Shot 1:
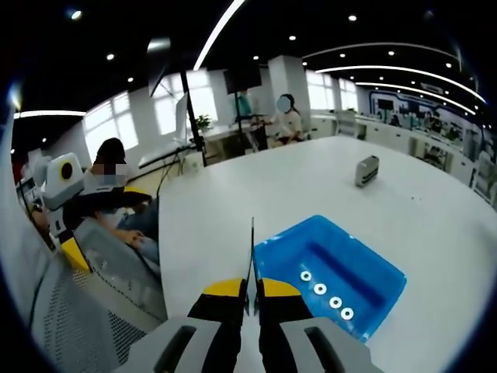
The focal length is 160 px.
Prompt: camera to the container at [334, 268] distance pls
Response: About 19.6 centimeters.

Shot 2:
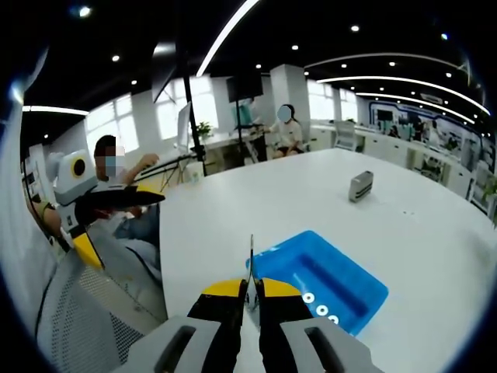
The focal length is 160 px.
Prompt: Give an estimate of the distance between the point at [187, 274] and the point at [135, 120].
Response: About 425.4 centimeters.

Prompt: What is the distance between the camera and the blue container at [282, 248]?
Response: About 23.5 centimeters.

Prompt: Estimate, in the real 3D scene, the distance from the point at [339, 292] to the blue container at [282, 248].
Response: About 11.4 centimeters.

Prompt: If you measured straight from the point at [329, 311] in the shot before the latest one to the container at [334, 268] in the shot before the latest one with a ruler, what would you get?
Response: About 6.7 centimeters.

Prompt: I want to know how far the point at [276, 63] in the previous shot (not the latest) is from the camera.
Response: About 302.3 centimeters.

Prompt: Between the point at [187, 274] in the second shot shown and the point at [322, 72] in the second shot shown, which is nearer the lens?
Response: The point at [187, 274] in the second shot shown.

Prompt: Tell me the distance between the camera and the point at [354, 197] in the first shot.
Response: About 33.7 centimeters.

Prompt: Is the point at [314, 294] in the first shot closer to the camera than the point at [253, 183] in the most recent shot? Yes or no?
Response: Yes.

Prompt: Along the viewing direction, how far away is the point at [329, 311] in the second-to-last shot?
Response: About 14.5 centimeters.

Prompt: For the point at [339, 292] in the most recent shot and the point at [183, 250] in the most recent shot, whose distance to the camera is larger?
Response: The point at [183, 250] in the most recent shot.

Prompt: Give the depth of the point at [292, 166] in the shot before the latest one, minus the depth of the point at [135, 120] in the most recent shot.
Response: -233.2 centimeters.

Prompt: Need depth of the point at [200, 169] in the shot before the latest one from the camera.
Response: About 61.8 centimeters.

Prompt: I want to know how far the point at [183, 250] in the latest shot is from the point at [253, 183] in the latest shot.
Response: About 35.4 centimeters.

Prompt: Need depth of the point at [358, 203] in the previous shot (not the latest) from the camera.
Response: About 31.8 centimeters.

